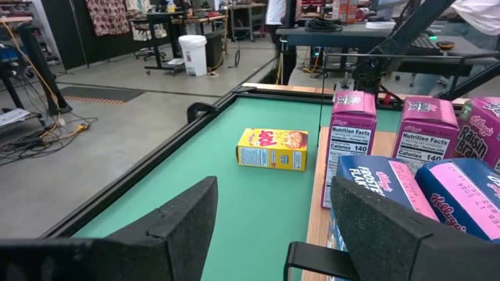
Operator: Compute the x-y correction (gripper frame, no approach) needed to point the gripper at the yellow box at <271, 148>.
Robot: right: 0.021 metres, down: 0.101 metres
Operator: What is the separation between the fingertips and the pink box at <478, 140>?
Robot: 0.248 metres
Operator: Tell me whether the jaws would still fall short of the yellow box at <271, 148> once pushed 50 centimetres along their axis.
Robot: no
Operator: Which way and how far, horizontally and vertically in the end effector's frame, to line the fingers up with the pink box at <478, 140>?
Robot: right: 0.208 metres, down: 0.025 metres
